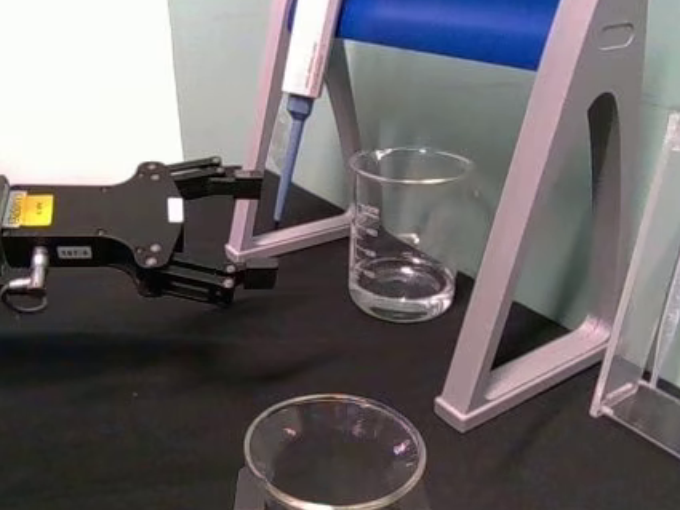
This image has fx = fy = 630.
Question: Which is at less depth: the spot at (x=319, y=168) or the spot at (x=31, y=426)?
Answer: the spot at (x=31, y=426)

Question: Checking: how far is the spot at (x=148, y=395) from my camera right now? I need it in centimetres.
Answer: 39.9 cm

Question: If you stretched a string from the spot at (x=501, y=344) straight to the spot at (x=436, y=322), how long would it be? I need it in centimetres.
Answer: 5.3 cm

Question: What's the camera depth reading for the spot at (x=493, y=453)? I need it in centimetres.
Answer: 36.4 cm

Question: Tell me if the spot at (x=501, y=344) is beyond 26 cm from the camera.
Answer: yes

